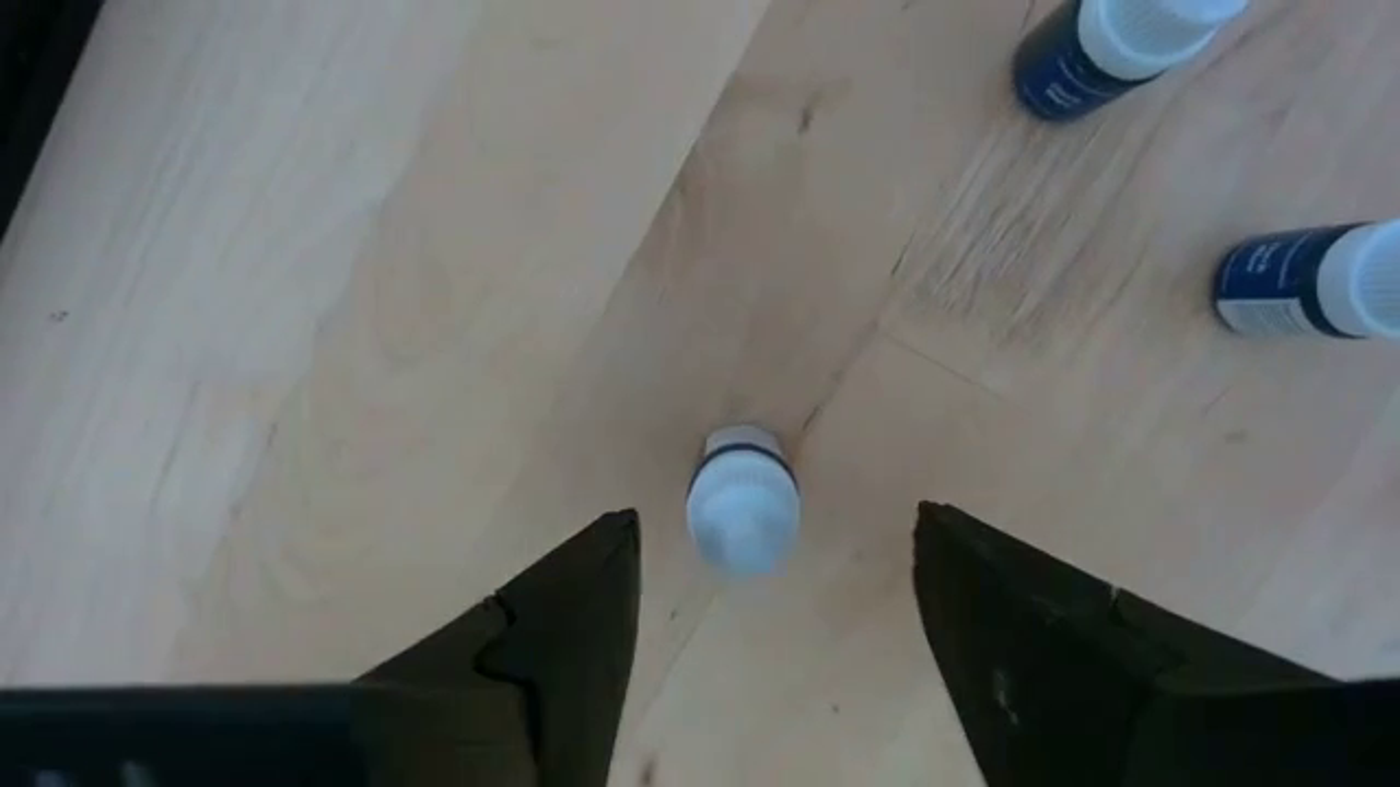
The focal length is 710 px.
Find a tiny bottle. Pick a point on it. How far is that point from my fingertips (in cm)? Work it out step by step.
Where the fingertips would meet: at (771, 524), depth ≈ 11.0 cm
Tiny bottle: at (744, 497), depth ≈ 10.2 cm
Forward = object depth − fingertip depth = 10.2 − 11.0 = -0.8 cm
Right of the fingertips ≈ -0.4 cm
Down from the fingertips ≈ -0.5 cm
Total distance = √(forward² + right² + down²) = √((-0.8)² + (-0.4)² + (-0.5)²) = 1.0 cm
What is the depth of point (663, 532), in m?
0.140
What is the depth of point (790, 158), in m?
0.130
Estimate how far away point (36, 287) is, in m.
0.137
